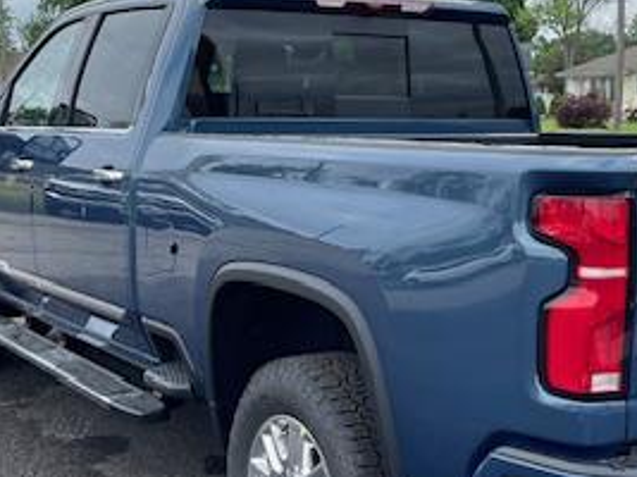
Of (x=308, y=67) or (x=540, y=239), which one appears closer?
(x=540, y=239)

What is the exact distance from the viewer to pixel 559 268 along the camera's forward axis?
2.41 metres

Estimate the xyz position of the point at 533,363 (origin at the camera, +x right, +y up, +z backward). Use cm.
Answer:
(47, -27, -245)

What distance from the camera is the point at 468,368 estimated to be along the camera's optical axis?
2606 mm

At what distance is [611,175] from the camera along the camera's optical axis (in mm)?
2371

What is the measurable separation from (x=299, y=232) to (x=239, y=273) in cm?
33

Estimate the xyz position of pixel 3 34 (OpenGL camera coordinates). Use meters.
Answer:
(-21.85, 14.15, -80.87)

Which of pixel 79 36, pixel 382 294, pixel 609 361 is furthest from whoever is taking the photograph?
pixel 79 36

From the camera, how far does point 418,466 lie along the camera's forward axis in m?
2.80

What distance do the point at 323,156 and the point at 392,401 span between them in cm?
73

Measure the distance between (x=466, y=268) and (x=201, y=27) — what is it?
203 cm

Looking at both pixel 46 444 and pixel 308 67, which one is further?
pixel 46 444

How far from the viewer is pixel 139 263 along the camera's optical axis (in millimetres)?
4183

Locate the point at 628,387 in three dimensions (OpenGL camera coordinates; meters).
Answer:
(0.67, -0.32, -2.43)

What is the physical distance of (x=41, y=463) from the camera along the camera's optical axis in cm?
513

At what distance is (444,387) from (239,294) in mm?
1086

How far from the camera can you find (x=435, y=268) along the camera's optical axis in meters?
2.68

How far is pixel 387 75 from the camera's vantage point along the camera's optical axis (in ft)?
15.6

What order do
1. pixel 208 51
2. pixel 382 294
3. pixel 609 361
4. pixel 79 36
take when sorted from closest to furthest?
pixel 609 361 < pixel 382 294 < pixel 208 51 < pixel 79 36

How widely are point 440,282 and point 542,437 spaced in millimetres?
441

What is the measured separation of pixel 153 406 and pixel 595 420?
2076 millimetres

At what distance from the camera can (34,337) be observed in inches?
217

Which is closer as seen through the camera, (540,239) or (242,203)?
(540,239)
